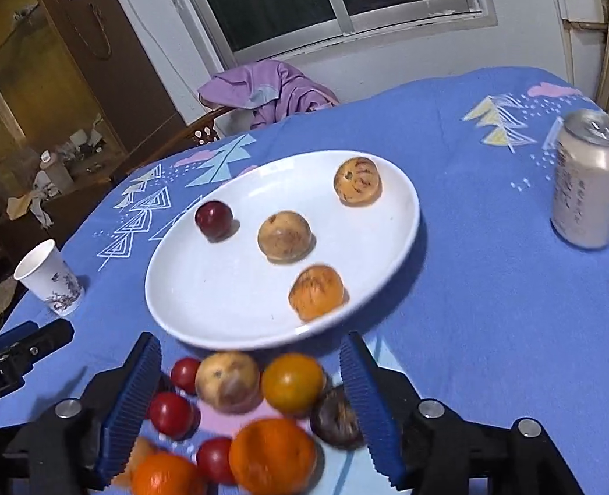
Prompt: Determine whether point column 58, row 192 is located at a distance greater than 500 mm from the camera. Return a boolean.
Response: True

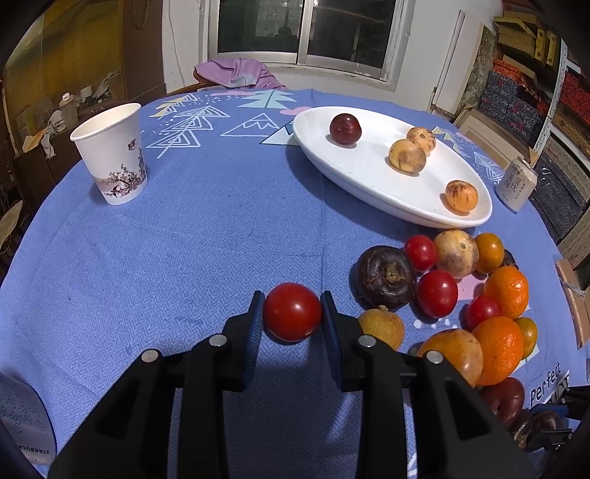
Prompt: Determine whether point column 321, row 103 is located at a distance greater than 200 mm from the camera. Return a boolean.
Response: True

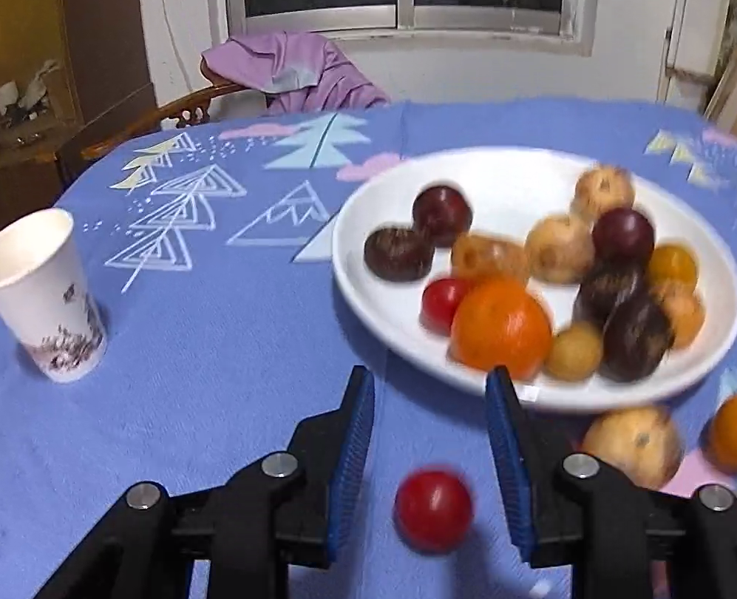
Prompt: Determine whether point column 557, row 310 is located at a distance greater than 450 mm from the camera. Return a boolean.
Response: False

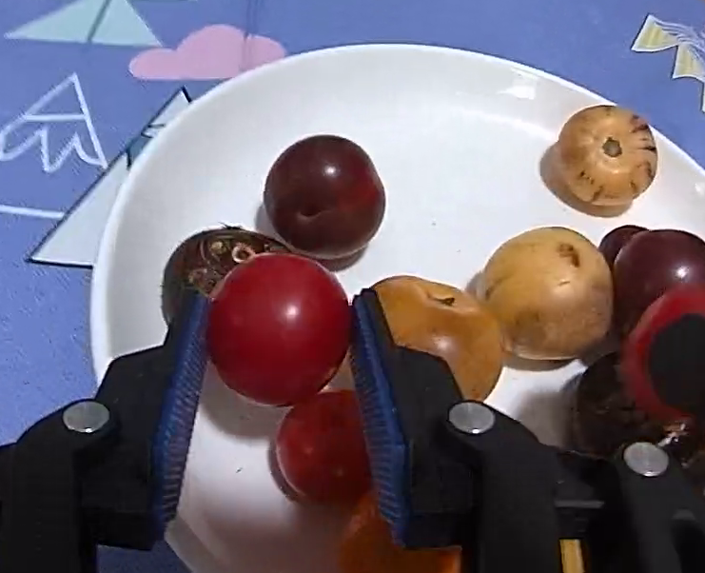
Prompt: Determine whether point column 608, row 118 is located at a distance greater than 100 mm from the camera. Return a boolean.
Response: True

